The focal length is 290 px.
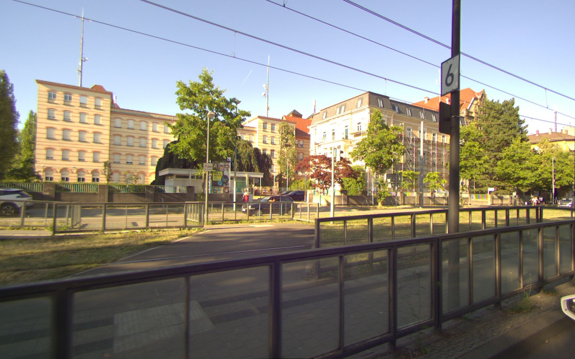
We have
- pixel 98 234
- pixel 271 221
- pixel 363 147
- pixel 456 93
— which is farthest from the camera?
pixel 363 147

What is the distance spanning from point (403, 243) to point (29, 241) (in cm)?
947

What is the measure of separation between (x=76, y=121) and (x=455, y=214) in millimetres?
76597

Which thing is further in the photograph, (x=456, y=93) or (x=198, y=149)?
(x=198, y=149)

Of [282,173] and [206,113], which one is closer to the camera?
[206,113]

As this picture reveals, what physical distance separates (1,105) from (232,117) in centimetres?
6735

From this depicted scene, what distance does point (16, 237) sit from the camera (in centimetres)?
780

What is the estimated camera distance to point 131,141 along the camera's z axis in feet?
226

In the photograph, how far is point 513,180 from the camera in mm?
47723

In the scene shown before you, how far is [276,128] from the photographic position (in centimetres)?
7656

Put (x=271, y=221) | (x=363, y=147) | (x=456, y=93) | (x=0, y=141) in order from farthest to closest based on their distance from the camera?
(x=0, y=141) > (x=363, y=147) > (x=271, y=221) > (x=456, y=93)

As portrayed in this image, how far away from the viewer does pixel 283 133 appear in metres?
76.3

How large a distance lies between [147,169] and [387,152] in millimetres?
59151

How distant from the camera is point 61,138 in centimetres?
6116

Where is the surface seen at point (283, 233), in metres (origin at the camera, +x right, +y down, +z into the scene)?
(-0.21, 1.60, 9.49)

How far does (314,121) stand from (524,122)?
42.4 metres

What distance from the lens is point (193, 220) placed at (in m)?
12.8

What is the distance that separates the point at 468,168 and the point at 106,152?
70.0 meters

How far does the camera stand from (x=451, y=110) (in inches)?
133

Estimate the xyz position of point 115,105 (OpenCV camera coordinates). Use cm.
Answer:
(-3952, -1671, 6700)

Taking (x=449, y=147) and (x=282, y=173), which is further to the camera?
(x=282, y=173)

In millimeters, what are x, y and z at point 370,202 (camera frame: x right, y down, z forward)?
(10360, 2579, 37921)

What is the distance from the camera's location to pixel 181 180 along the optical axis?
2953 centimetres
